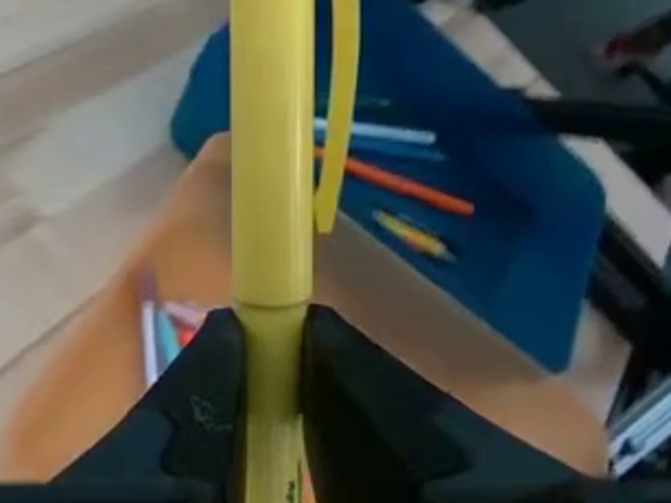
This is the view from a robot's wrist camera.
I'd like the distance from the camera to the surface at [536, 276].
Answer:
About 19.1 in from the camera.
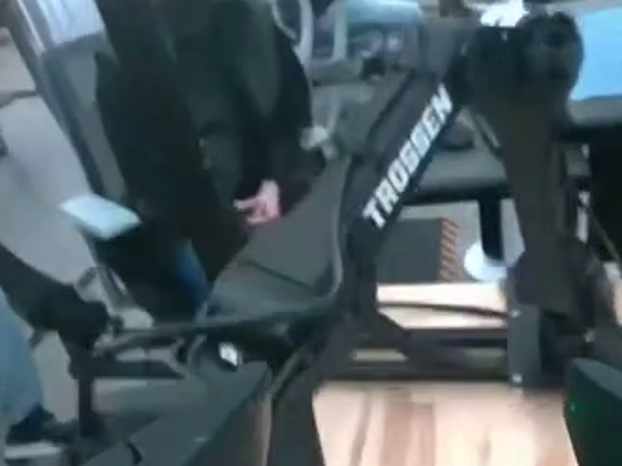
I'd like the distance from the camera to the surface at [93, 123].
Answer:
About 63.8 in from the camera.
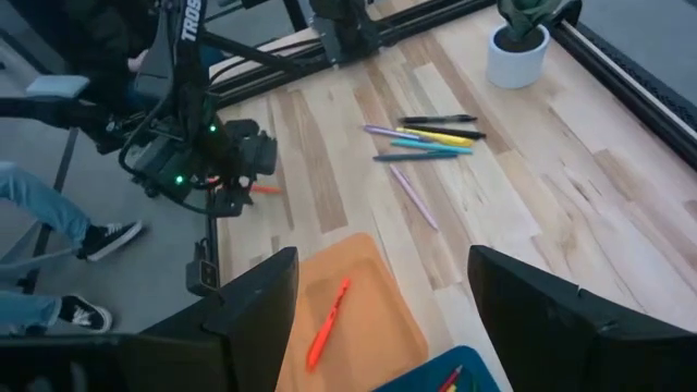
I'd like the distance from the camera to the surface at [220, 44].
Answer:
About 27.4 in from the camera.
